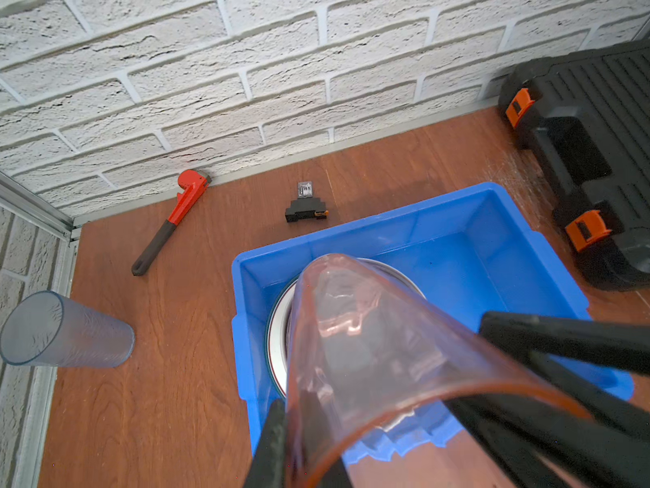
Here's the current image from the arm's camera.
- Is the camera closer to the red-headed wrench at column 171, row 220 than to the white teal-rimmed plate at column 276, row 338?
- no
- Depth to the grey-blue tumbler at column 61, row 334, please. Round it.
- 29 centimeters
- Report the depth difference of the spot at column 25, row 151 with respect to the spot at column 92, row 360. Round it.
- 8 centimeters
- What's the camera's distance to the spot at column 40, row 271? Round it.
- 49 centimeters
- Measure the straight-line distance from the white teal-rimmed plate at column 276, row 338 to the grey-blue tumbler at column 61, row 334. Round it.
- 26 centimeters
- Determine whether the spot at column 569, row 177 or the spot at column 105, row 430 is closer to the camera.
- the spot at column 105, row 430
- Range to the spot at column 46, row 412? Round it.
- 39 centimeters
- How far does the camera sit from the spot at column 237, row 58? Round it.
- 42 centimeters
